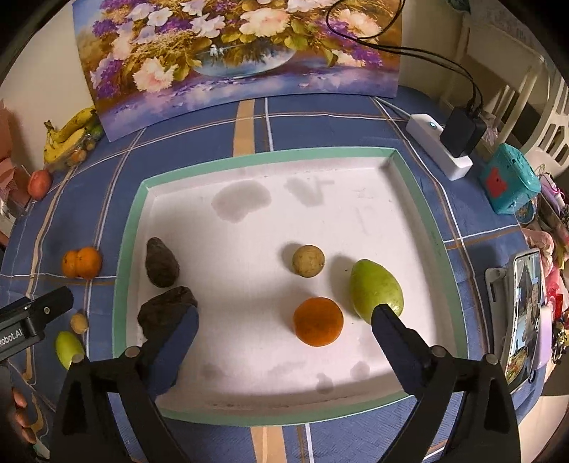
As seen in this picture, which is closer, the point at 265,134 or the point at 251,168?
the point at 251,168

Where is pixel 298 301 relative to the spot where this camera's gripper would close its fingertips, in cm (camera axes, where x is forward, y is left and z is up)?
(4.0, -1.1, -0.9)

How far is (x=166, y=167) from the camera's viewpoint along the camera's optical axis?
243 millimetres

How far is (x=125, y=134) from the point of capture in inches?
12.12

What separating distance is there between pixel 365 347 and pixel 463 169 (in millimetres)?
265

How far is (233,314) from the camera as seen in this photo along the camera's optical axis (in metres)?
0.17

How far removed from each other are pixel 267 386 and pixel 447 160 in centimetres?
33.0

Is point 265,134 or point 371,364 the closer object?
point 371,364

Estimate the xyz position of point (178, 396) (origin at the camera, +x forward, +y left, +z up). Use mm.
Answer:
(137, 89, -130)

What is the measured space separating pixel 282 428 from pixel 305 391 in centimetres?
3.8

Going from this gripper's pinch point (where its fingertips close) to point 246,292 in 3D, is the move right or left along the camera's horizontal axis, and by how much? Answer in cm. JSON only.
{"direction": "left", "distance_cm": 3.1}

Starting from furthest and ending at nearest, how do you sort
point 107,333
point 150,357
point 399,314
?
point 107,333 → point 399,314 → point 150,357

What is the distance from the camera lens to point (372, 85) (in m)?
0.29

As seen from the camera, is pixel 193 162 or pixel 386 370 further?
pixel 193 162

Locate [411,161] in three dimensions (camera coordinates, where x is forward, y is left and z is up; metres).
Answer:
(0.234, -0.167, 0.109)

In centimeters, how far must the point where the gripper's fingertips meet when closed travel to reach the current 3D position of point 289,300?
4.2

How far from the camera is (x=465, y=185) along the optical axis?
221 mm

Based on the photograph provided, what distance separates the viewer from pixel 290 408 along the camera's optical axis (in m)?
0.13

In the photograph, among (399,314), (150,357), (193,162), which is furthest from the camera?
(193,162)

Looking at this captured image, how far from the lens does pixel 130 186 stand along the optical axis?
23.8 cm

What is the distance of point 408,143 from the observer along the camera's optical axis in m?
0.25

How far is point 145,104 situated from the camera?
10.80 inches

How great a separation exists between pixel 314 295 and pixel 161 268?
127 mm

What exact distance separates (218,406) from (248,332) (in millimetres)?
71

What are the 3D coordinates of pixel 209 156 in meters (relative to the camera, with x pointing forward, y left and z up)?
(0.241, 0.091, 0.107)

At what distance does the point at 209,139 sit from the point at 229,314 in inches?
8.87

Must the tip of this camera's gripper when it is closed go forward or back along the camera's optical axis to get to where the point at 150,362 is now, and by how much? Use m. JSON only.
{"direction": "back", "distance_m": 0.070}
